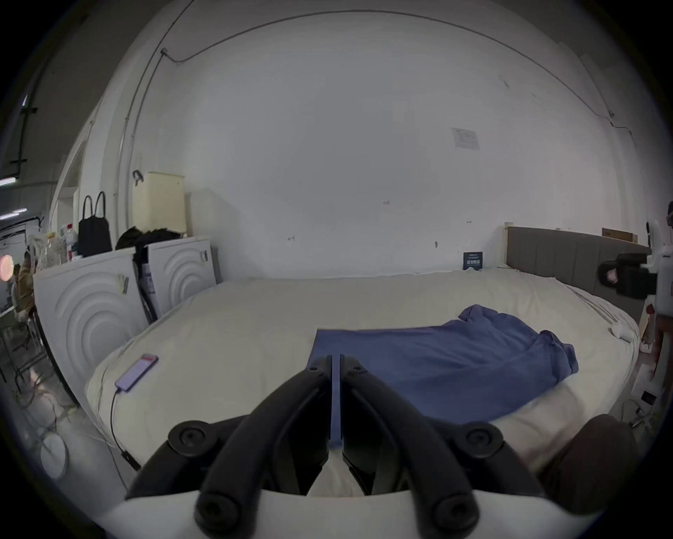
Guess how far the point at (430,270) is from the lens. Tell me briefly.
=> Approximately 1282 mm.
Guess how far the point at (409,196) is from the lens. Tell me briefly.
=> Approximately 1195 mm.
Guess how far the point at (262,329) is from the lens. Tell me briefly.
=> Approximately 591 mm.
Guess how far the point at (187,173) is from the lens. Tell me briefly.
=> Approximately 1258 mm.
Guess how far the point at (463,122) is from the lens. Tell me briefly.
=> Approximately 1021 mm.
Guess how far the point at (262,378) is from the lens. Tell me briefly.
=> Approximately 377 mm.
